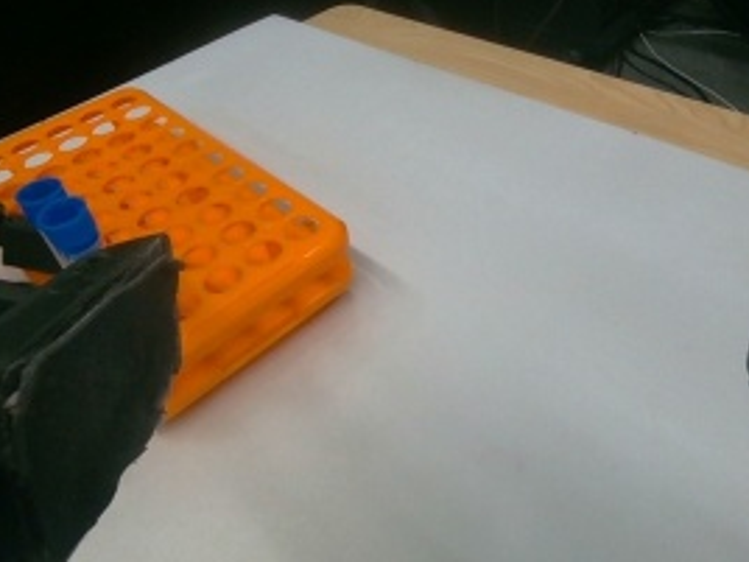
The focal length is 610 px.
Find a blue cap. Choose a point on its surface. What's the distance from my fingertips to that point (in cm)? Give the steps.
Where the fingertips would meet: at (449, 260), depth: about 11.2 cm
Blue cap: at (68, 225), depth: about 20.0 cm
Ahead = object depth - fingertip depth = 20.0 - 11.2 = 8.8 cm
Right of the fingertips: about -11.9 cm
Down from the fingertips: about -0.7 cm
Distance = sqrt(ahead^2 + right^2 + down^2) = sqrt(8.8^2 + (-11.9)^2 + (-0.7)^2) = 14.8 cm
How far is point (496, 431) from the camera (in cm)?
25.7
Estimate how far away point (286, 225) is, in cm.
29.8
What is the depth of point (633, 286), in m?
0.310
